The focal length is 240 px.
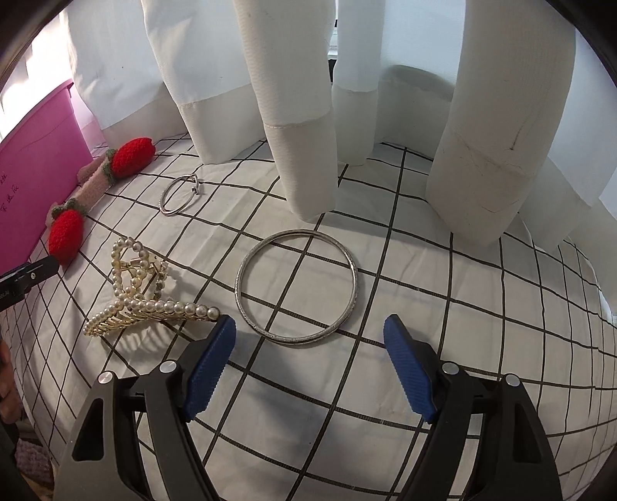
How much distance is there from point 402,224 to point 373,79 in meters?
0.11

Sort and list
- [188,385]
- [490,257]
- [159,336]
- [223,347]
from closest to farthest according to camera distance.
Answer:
[188,385] → [223,347] → [159,336] → [490,257]

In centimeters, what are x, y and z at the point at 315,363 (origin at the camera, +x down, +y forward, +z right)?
(5.1, 11.3, 0.3)

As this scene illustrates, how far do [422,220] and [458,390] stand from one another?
5.07 inches

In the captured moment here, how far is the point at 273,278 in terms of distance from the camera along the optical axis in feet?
0.46

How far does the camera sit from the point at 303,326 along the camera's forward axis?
12.4 cm

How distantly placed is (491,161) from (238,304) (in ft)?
0.55

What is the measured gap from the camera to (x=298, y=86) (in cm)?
8.8

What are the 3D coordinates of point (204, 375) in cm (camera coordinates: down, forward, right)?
(4.2, 7.5, -4.0)

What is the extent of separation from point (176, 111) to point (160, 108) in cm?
2.9

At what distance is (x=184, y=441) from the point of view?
42 mm

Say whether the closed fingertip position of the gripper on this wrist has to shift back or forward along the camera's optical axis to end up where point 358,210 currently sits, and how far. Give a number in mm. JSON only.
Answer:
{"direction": "forward", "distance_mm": 36}

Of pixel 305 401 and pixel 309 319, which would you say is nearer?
pixel 305 401

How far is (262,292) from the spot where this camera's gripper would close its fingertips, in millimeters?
36

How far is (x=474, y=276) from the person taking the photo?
0.438ft

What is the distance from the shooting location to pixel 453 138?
0.363 feet

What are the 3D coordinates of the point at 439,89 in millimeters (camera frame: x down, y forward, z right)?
(-154, 144, 114)

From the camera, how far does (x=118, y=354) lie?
0.364ft

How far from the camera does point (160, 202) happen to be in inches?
7.15

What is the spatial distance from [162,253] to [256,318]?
0.305 ft

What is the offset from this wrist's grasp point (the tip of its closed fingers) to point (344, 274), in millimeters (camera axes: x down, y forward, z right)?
(-30, 10, 19)

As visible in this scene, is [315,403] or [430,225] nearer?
[315,403]

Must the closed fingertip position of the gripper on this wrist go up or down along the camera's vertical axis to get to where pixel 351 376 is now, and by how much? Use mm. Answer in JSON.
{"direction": "down", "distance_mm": 20}

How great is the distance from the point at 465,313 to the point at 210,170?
24.1cm

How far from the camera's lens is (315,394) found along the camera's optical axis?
105 millimetres

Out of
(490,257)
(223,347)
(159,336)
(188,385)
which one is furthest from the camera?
(490,257)

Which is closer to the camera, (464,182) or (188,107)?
(464,182)
